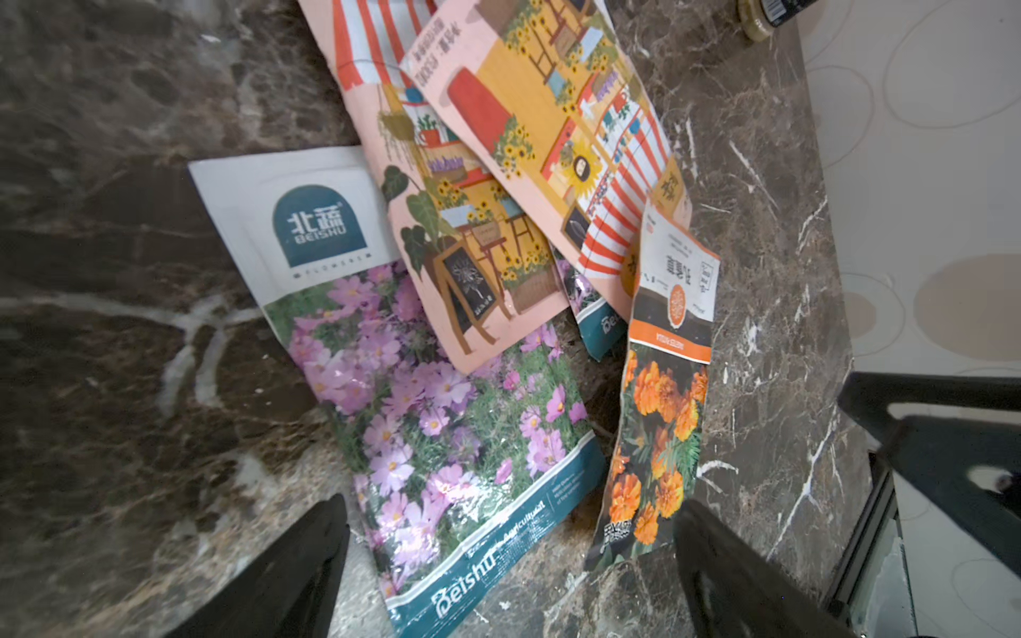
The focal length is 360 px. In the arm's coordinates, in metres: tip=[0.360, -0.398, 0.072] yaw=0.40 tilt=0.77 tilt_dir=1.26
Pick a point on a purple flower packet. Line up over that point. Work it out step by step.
Purple flower packet: at (429, 421)
Going straight down, the gripper lands at: (437, 470)
Error right in the picture ≈ -0.003 m
Error up in the picture ≈ 0.018 m
Picture right, in the arm's axes = (cos(yaw), sin(yaw)) = (cos(0.40), sin(0.40)) = (0.921, 0.389)
Picture up, in the arm's axes = (-sin(yaw), cos(yaw)) = (-0.389, 0.921)
Move = error right · picture right + error up · picture up = -0.003 · (0.921, 0.389) + 0.018 · (-0.389, 0.921) = (-0.010, 0.015) m
Goal = tip + move = (0.360, -0.398) + (-0.010, 0.015) = (0.350, -0.383) m
Distance to move = √((-0.010)² + 0.015²) = 0.018 m
Lined up to begin with (within 0.02 m)? 0.018 < 0.02, so yes
